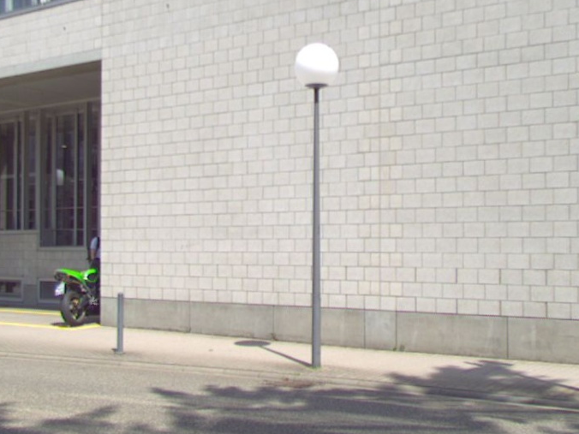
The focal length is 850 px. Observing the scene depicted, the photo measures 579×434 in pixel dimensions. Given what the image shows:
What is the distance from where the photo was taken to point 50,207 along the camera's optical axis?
21.0 meters

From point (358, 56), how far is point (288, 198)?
2.31 m

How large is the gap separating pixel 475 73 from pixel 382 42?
4.81 feet

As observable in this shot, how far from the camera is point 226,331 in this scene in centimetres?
1347

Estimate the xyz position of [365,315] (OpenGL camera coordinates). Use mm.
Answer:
(1074, -1367, -12214)

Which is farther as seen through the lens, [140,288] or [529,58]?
[140,288]

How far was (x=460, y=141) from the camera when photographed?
11.5 meters

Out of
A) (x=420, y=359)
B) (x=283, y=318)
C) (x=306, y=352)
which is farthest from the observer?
(x=283, y=318)

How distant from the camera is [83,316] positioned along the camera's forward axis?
15.4m

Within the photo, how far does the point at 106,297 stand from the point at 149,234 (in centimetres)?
148

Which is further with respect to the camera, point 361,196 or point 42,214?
point 42,214

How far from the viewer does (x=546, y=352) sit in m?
10.8

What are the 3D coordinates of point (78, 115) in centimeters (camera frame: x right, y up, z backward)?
(-589, 274, -2366)

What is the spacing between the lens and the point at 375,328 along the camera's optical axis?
12.1 meters

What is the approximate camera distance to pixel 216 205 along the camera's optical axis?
13.8 m

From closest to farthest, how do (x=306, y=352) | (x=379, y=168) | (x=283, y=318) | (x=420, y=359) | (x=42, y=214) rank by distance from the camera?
(x=420, y=359)
(x=306, y=352)
(x=379, y=168)
(x=283, y=318)
(x=42, y=214)

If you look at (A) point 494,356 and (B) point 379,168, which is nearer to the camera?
(A) point 494,356

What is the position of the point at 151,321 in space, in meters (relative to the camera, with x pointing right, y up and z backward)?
(-2.38, -1.73, -14.53)

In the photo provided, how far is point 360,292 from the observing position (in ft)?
40.3

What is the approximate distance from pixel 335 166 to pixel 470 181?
80.5 inches

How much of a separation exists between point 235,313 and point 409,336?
9.93 feet

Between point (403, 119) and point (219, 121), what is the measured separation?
129 inches

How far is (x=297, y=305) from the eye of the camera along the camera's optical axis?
42.2 ft
